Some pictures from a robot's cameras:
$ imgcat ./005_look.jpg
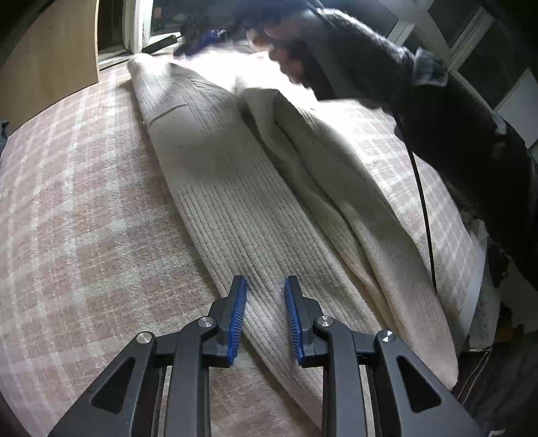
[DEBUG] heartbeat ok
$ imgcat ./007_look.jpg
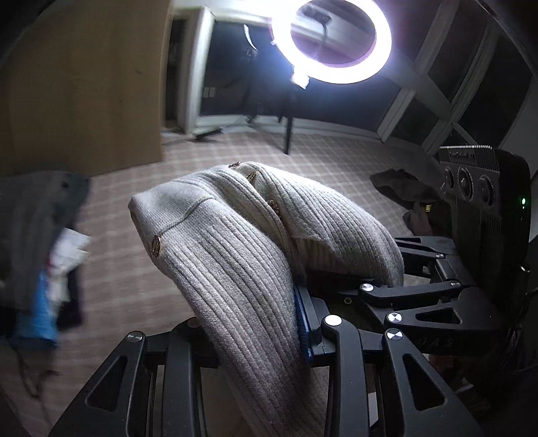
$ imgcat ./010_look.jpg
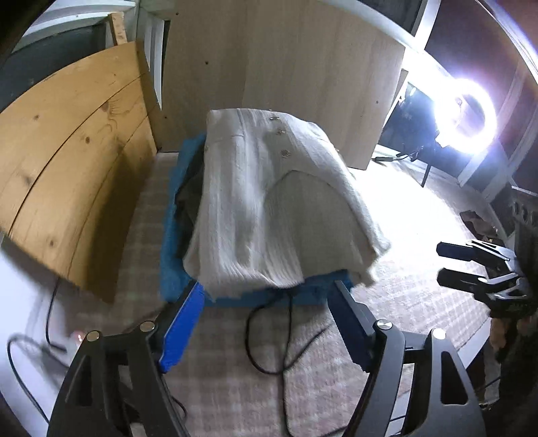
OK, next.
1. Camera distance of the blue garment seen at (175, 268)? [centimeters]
approx. 20.9 cm
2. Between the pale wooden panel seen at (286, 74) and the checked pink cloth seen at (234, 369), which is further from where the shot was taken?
the pale wooden panel
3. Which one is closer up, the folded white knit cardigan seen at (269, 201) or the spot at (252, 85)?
the folded white knit cardigan seen at (269, 201)
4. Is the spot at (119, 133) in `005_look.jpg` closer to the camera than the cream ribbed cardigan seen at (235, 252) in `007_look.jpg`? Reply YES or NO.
NO
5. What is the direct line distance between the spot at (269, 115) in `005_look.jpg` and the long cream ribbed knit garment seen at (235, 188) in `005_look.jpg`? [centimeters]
approx. 7.6 cm
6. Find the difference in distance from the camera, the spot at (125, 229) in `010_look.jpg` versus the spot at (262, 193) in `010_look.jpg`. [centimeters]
approx. 7.5 cm
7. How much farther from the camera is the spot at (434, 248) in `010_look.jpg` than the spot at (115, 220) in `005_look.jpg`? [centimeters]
25.8 cm
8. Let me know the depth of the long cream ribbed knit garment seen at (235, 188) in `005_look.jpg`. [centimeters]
approx. 15.4 cm
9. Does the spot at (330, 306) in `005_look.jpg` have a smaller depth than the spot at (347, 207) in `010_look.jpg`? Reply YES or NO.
YES
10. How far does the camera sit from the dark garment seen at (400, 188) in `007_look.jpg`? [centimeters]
approx. 52.8 cm
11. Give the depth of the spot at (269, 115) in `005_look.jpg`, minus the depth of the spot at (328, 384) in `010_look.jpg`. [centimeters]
-4.2 cm
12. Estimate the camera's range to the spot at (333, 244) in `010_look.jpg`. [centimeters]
approx. 21.3 cm
